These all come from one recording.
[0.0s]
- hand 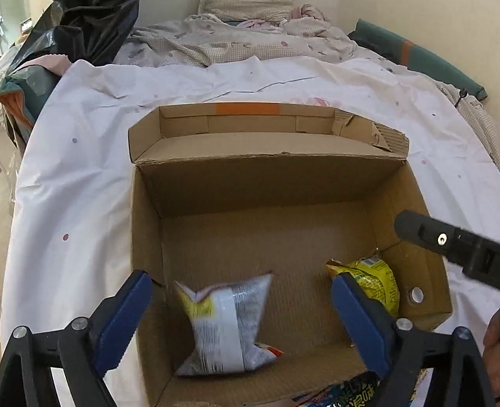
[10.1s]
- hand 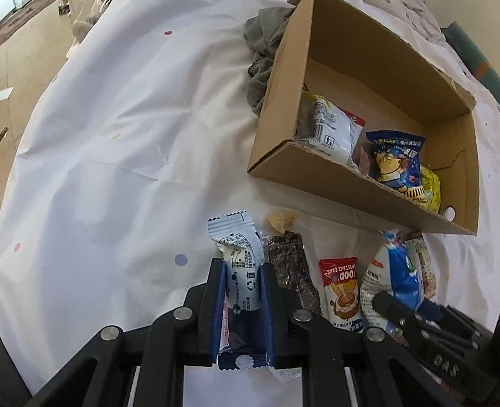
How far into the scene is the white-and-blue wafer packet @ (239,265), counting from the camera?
11.8 centimetres

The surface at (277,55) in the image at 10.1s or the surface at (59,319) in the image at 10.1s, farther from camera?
the surface at (277,55) in the image at 10.1s

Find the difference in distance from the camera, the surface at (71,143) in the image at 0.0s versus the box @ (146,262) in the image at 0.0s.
13.4 centimetres

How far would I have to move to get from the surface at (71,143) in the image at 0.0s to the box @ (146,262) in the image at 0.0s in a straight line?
29.0 centimetres

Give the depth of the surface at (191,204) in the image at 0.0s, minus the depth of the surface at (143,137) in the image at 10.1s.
4.0 centimetres

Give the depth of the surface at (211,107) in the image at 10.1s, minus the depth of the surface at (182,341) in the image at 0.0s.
3.5 centimetres

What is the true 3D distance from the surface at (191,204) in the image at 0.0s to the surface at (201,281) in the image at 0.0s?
8.1 centimetres

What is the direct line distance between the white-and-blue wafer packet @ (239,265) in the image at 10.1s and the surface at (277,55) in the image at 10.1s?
22.2 centimetres

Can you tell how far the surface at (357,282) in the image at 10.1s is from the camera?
21.9 centimetres

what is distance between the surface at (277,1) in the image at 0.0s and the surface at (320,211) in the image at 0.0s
143.4 centimetres

